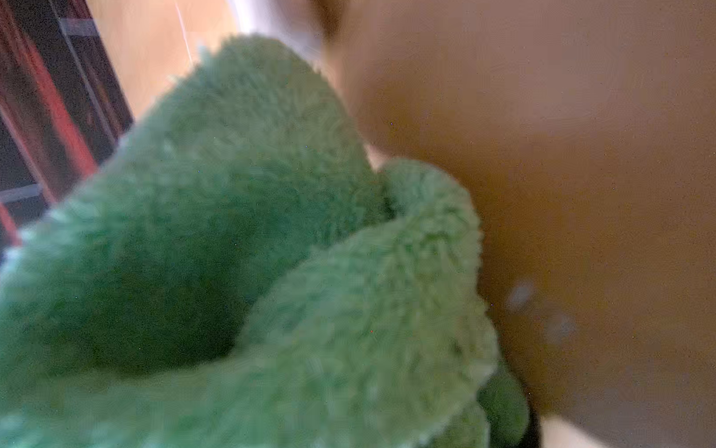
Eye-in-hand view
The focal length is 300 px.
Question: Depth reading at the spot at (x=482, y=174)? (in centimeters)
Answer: 7

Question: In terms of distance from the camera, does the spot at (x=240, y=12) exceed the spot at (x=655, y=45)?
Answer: yes

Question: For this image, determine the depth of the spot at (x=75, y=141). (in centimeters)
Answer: 58

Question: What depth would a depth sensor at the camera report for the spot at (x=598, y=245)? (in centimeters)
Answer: 6

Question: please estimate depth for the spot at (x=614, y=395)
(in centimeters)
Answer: 6

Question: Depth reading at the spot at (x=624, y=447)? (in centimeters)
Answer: 7

